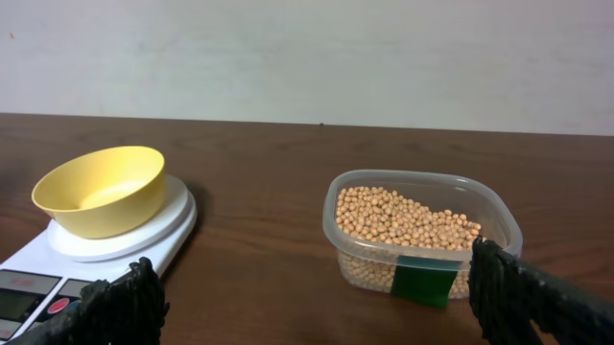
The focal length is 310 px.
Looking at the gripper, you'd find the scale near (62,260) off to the left in this shot.
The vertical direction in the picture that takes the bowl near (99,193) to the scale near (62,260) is down.
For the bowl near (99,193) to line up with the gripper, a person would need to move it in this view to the right.
